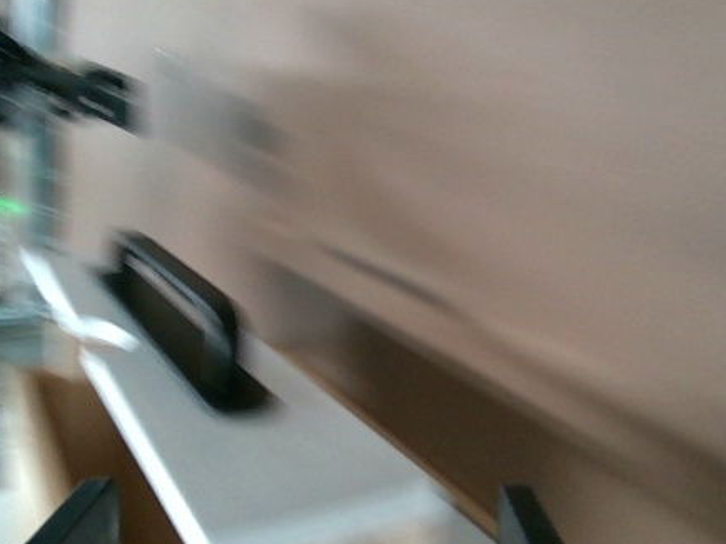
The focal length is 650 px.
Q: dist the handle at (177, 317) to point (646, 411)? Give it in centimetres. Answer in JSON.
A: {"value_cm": 20.3}
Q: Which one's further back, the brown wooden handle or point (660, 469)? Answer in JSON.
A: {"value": null}
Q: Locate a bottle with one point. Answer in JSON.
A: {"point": null}
